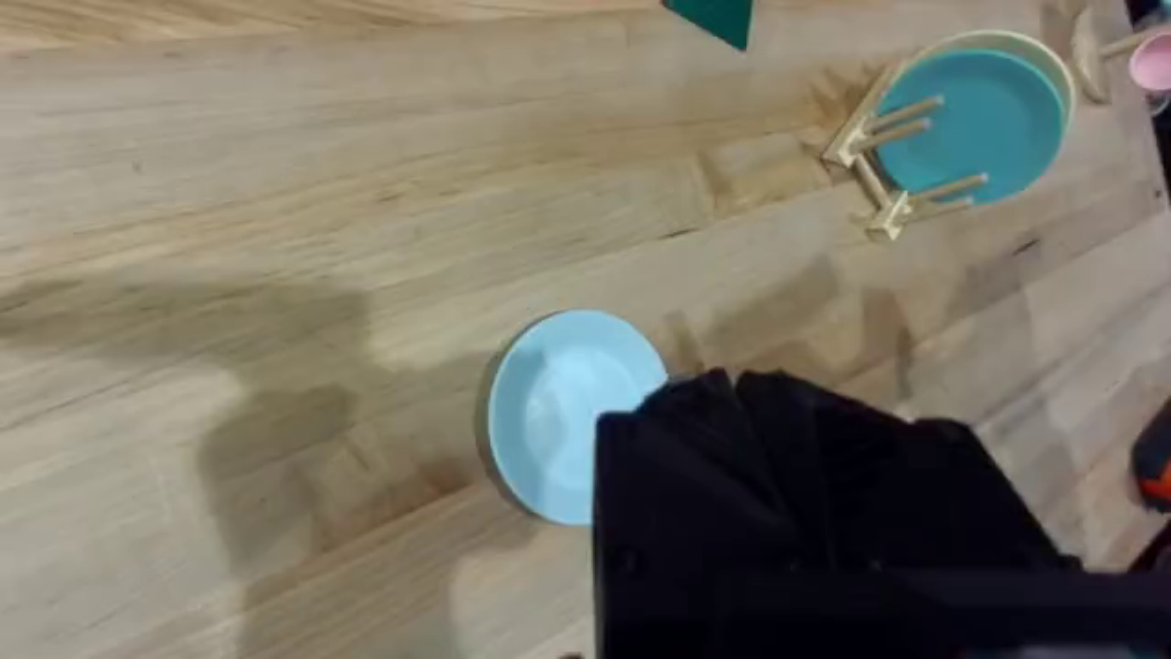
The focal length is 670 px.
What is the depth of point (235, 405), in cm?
28.4
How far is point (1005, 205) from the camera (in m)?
0.604
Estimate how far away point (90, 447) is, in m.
0.258
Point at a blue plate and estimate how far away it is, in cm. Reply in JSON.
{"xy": [579, 372], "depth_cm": 36.3}
